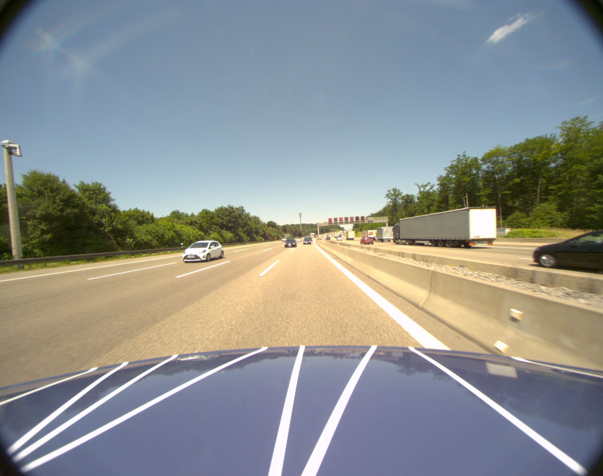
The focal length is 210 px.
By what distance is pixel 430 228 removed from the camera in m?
26.5

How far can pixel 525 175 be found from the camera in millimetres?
64834

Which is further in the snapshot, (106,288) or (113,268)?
(113,268)

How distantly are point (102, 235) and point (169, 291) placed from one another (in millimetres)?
26135

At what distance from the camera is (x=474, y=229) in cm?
2005

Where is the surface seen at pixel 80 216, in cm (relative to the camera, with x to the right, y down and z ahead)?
(-2248, -241, 2144)

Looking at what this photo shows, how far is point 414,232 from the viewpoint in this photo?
29.9 metres

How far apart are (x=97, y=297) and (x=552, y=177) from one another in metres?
98.7

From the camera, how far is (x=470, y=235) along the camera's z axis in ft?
67.8

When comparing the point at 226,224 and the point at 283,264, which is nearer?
the point at 283,264

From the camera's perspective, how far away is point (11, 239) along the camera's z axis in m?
16.7

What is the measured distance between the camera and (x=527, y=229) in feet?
93.0

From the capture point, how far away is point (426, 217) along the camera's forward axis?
2710 centimetres

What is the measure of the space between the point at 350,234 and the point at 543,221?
44.0 metres

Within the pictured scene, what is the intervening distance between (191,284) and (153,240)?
28971mm

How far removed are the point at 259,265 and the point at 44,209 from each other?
20.9 m

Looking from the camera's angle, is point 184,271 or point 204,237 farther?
point 204,237

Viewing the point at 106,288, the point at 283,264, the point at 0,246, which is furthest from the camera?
the point at 0,246

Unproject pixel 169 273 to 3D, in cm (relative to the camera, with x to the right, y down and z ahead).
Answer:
(-679, 169, 1083)

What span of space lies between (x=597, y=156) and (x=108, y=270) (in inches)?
2894

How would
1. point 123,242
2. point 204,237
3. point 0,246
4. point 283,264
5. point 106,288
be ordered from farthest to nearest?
point 204,237, point 123,242, point 0,246, point 283,264, point 106,288

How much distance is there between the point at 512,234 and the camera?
1830 centimetres

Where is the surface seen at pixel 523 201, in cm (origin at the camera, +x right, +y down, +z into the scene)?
(7331, -1294, 7033)
